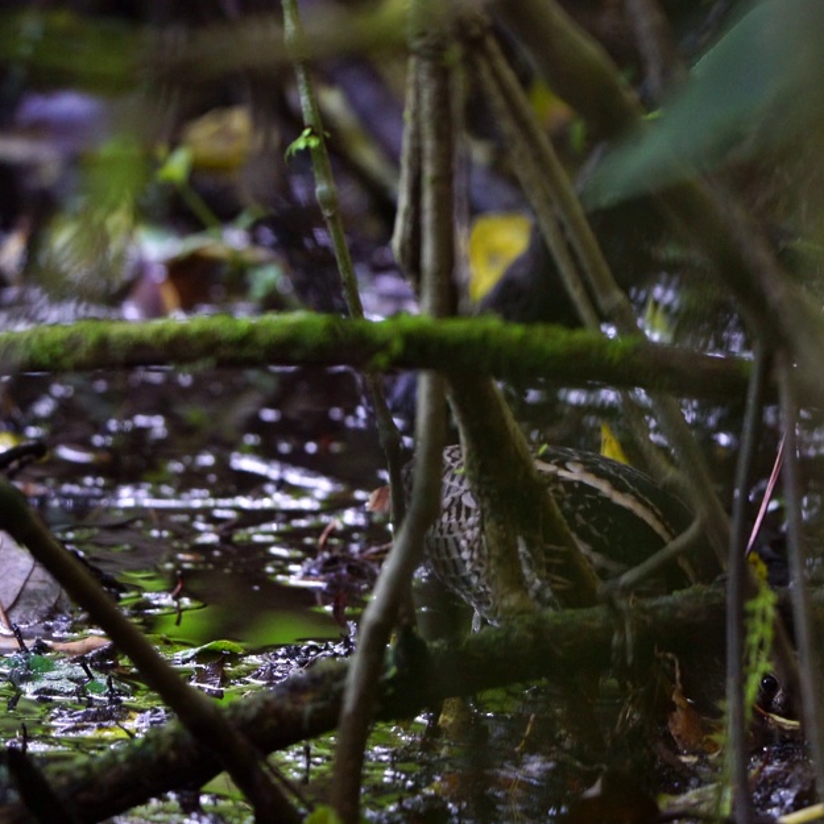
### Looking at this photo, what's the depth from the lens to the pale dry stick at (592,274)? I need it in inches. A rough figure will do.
45 in

